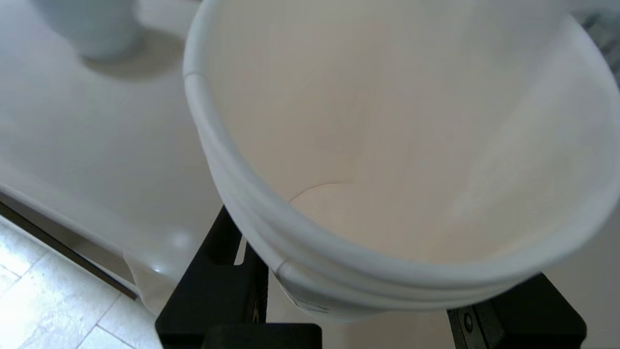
farther one between the point at (141, 139) and the point at (44, 252) = the point at (44, 252)
camera-to-point at (183, 236) distance = 0.22 metres
distance from camera to the point at (118, 34) = 0.30 metres
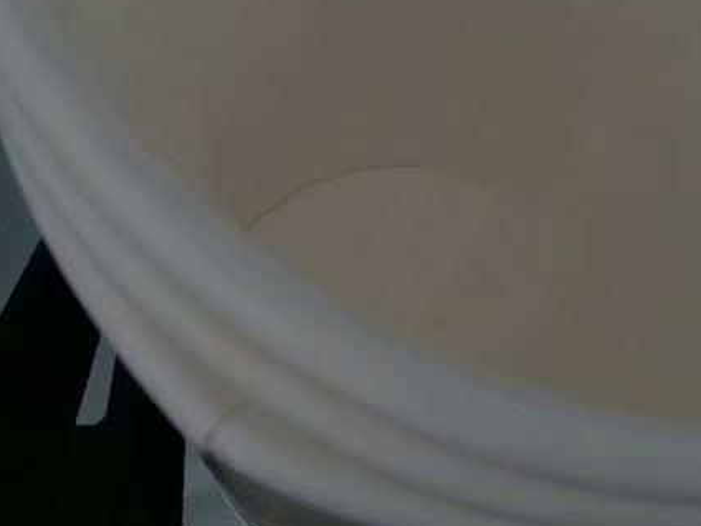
farther one between the point at (357, 146) and the point at (237, 73) = the point at (357, 146)
camera-to-point at (273, 73) distance = 0.15 metres
distance from camera to the point at (235, 81) = 0.15 metres
